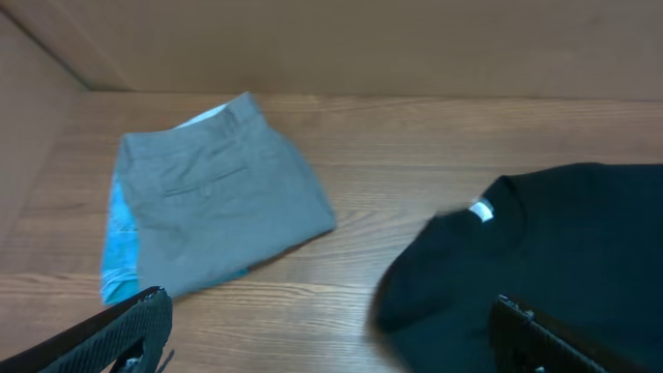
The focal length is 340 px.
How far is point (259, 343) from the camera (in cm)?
47.5
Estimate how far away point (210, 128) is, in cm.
51.8
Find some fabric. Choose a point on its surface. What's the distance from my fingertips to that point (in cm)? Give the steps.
Where the fingertips would meet: at (329, 306), depth ≈ 9.5 cm
Fabric: at (226, 200), depth ≈ 48.9 cm
Ahead = object depth − fingertip depth = 48.9 − 9.5 = 39.4 cm
Right of the fingertips ≈ -15.4 cm
Down from the fingertips ≈ -1.5 cm
Straight-line distance = √(ahead² + right² + down²) = √(39.4² + (-15.4)² + (-1.5)²) = 42.3 cm
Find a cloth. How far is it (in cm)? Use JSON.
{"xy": [565, 250], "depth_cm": 53.1}
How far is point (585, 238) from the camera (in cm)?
53.8
